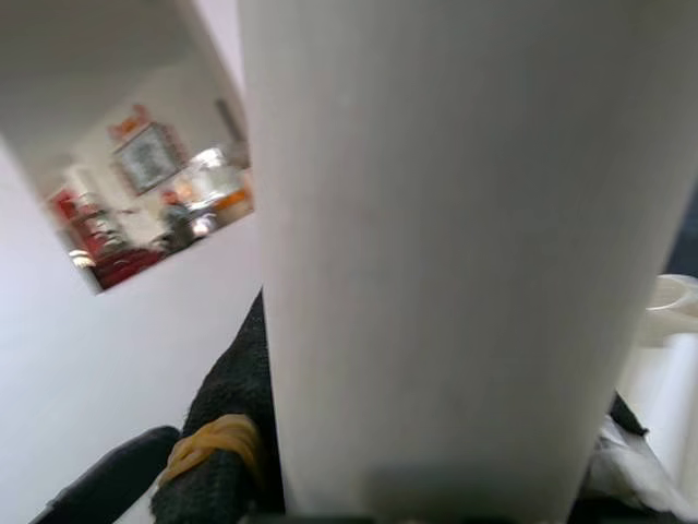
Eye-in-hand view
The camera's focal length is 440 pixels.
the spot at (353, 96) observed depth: 4.6 centimeters
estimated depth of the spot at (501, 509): 6.2 centimeters
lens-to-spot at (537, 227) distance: 4.6 centimeters
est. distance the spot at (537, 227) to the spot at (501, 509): 4.2 centimeters
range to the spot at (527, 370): 5.3 centimeters
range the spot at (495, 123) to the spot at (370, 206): 1.5 centimeters
